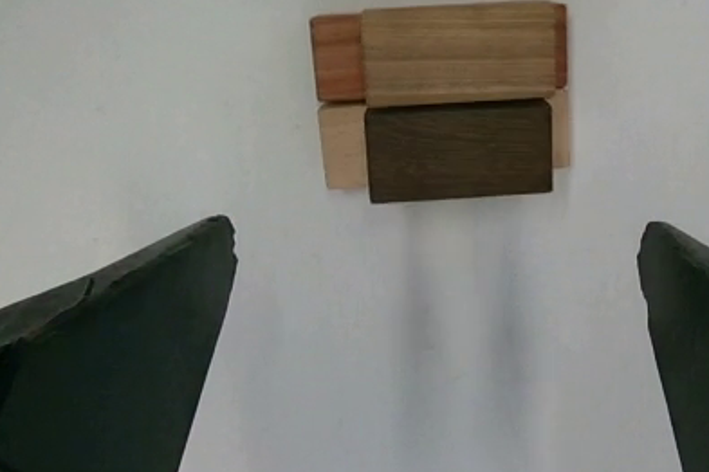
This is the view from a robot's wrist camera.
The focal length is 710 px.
State the distance between the gripper fingertips and the tower near x=442, y=103. Give it in m. Digits only. -> 0.083
